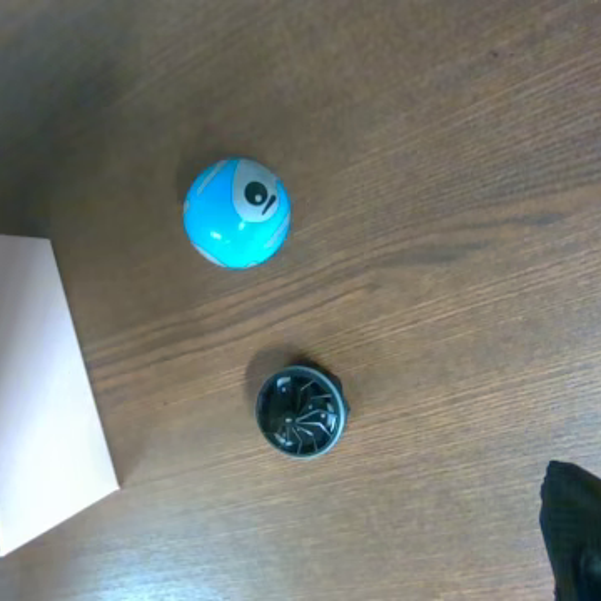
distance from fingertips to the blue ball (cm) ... 20.2
